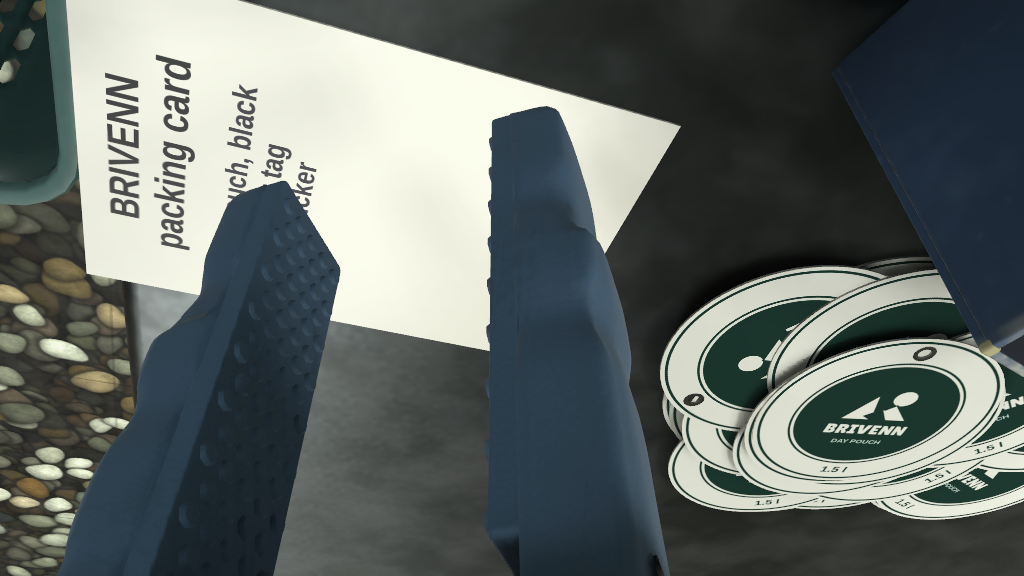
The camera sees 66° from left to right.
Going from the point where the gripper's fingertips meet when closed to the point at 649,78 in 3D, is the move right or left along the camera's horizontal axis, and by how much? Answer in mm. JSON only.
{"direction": "right", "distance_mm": 35}

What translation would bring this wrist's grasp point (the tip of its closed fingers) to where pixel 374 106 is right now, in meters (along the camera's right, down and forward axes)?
(-0.034, -0.026, 0.064)

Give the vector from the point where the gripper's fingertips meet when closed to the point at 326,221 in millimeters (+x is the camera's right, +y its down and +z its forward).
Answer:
(-53, 1, 93)

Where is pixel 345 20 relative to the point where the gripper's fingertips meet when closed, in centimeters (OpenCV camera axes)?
(-3.8, -4.2, 4.8)

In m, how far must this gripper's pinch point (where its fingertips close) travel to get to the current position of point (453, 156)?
0.079

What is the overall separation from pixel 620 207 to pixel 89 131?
14.3 centimetres

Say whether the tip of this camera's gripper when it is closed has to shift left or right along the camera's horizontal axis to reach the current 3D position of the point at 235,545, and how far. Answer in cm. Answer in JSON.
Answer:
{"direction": "left", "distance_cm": 3.3}

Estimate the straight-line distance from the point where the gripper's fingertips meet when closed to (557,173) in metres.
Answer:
0.025

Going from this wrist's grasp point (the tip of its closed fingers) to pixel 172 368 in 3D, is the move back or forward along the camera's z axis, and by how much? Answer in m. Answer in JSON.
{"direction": "back", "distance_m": 0.030}

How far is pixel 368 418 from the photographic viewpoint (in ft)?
1.000

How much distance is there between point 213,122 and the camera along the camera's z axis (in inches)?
7.96

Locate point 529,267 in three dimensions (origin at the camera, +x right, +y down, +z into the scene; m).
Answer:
(0.002, -0.003, 0.097)

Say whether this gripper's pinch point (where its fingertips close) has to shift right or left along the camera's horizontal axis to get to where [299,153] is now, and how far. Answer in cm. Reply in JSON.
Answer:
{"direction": "left", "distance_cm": 5.6}

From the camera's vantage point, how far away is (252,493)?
102 mm

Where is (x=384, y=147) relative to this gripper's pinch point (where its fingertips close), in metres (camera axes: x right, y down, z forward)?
(-0.033, -0.017, 0.074)

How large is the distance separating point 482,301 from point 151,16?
0.123 m

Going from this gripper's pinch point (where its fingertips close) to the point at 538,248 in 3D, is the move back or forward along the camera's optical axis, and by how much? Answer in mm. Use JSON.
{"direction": "back", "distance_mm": 37}

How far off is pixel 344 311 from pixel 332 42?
0.319 feet

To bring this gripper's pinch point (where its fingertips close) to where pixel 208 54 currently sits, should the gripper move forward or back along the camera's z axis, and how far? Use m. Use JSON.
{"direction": "forward", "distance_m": 0.053}

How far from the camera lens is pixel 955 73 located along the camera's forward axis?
163 mm
